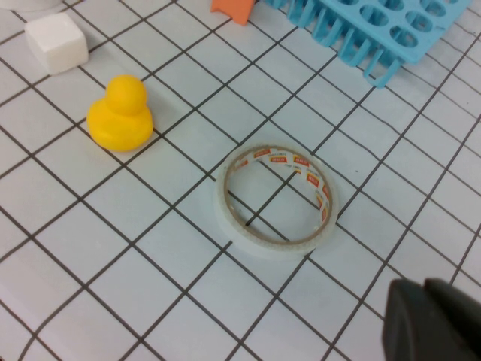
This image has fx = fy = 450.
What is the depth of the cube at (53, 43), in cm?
34.2
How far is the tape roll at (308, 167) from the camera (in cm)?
34.1
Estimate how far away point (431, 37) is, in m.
0.411
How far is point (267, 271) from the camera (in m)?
0.319
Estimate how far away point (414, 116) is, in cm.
43.0
